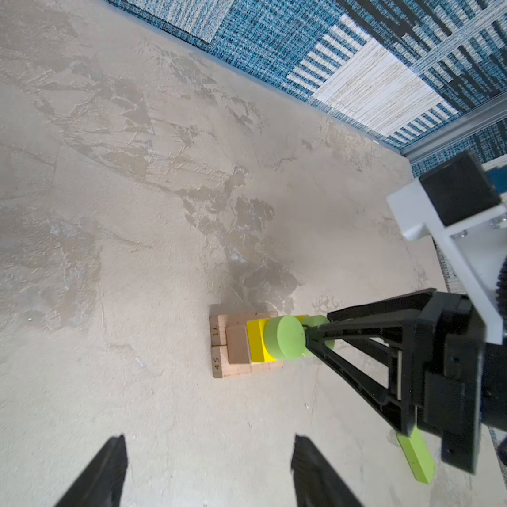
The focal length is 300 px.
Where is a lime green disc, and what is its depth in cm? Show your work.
Position in the image: (284, 336)
Edges: (263, 338), (305, 336)
Span in pixels = √((305 − 263)² + (338 − 336)²) = 42 px
True span ≈ 3.3 cm
Distance = focal length × true span ÷ span in pixels = 300 × 3.3 ÷ 42 = 23.6 cm
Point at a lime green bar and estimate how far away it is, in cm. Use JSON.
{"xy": [419, 461], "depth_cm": 37.1}
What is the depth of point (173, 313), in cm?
25.6
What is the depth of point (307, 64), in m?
0.453
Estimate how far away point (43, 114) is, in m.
0.240
